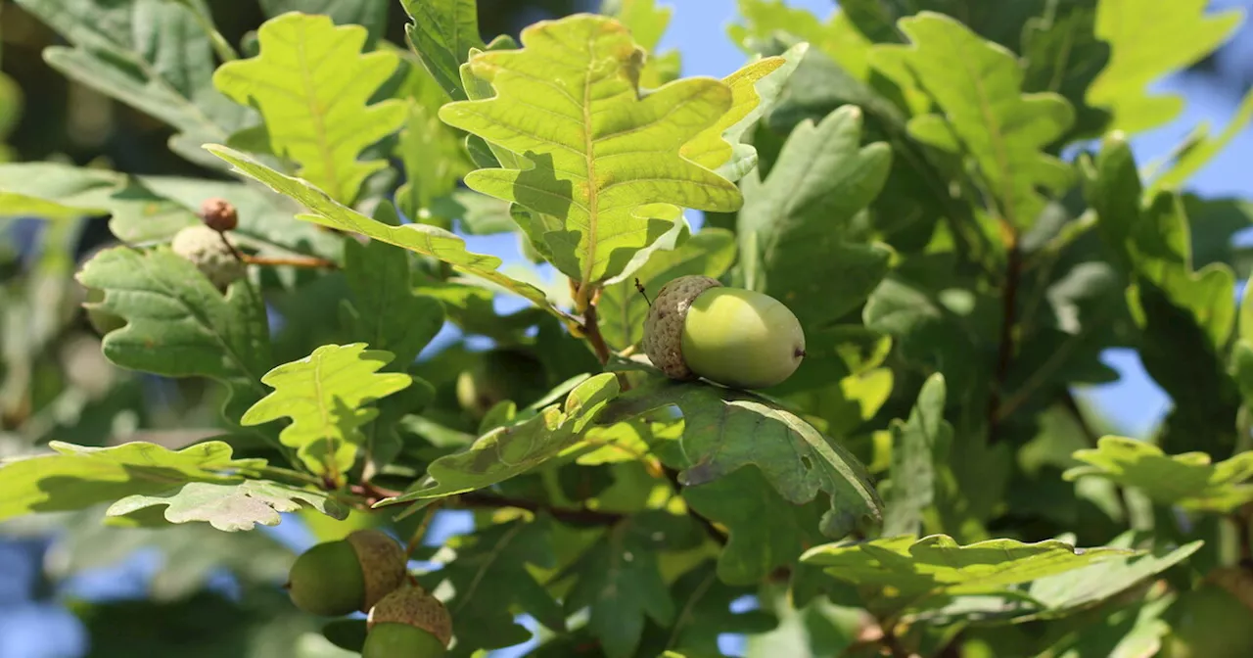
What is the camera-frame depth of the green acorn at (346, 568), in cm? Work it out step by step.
Edge pixels: (289, 596), (406, 555)
Physical span parallel to the image plane ≈ 2.6 cm
Apparent span = √((406 - 289)² + (596 - 555)²) = 124 px
Focal length ≈ 2760 px
Distance from the camera = focal length × physical span / apparent span = 2760 × 2.6 / 124 = 57.9 cm
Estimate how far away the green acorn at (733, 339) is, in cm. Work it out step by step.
Edge pixels: (643, 321), (806, 344)
Physical span parallel to the image plane ≈ 3.2 cm
Apparent span = √((806 - 643)² + (344 - 321)²) = 165 px
Distance from the camera = focal length × physical span / apparent span = 2760 × 3.2 / 165 = 53.5 cm
